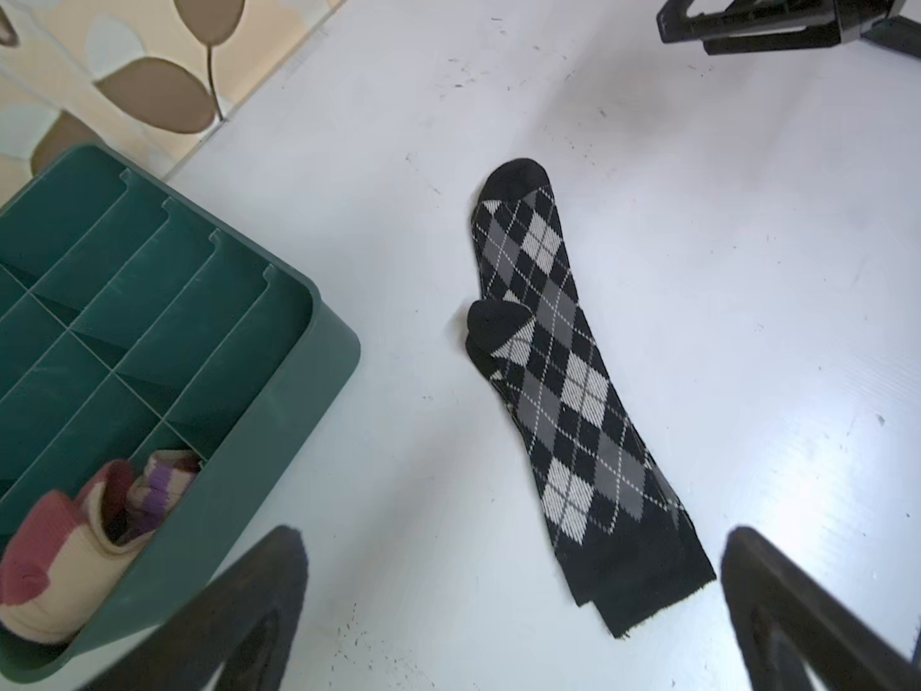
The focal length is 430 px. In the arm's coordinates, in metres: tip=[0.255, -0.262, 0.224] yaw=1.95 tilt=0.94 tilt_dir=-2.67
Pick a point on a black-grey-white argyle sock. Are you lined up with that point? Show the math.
Black-grey-white argyle sock: pixel (632, 559)
Where the gripper would land if lowered vertically: (554, 546)
Offset right in the picture ≈ 0.048 m
Offset up in the picture ≈ -0.007 m
Picture right, in the arm's axes = (cos(yaw), sin(yaw)) = (cos(1.95), sin(1.95)) = (-0.370, 0.929)
Picture up, in the arm's axes = (-sin(yaw), cos(yaw)) = (-0.929, -0.370)
Move = offset right · picture right + offset up · picture up = 0.048 · (-0.370, 0.929) + (-0.007) · (-0.929, -0.370) = (-0.011, 0.047) m
Target = tip + move = (0.255, -0.262) + (-0.011, 0.047) = (0.244, -0.215) m
Length of the move = √((-0.011)² + 0.047²) = 0.048 m
Lined up (within 0.02 m)? 0.048 ≥ 0.02, so no
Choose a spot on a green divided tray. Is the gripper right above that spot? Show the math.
Green divided tray: pixel (111, 332)
Where the gripper would land if lowered vertically: (554, 546)
Offset right in the picture ≈ -0.328 m
Offset up in the picture ≈ 0.139 m
Picture right, in the arm's axes = (cos(yaw), sin(yaw)) = (cos(1.95), sin(1.95)) = (-0.370, 0.929)
Picture up, in the arm's axes = (-sin(yaw), cos(yaw)) = (-0.929, -0.370)
Move = offset right · picture right + offset up · picture up = -0.328 · (-0.370, 0.929) + 0.139 · (-0.929, -0.370) = (-0.008, -0.356) m
Target = tip + move = (0.255, -0.262) + (-0.008, -0.356) = (0.247, -0.618) m
Length of the move = √((-0.008)² + (-0.356)²) = 0.356 m
Lined up (within 0.02 m)? 0.356 ≥ 0.02, so no
